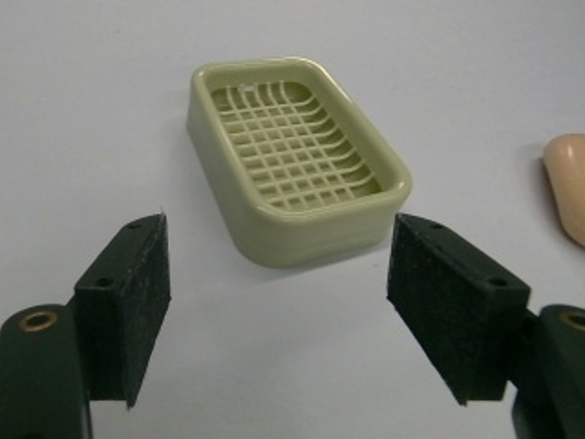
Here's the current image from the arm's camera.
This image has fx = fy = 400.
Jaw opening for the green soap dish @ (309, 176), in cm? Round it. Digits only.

9

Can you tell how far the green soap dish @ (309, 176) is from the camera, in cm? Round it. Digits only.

20

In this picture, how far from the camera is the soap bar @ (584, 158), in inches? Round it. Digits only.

9

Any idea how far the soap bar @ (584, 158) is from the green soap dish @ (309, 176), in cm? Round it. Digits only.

17

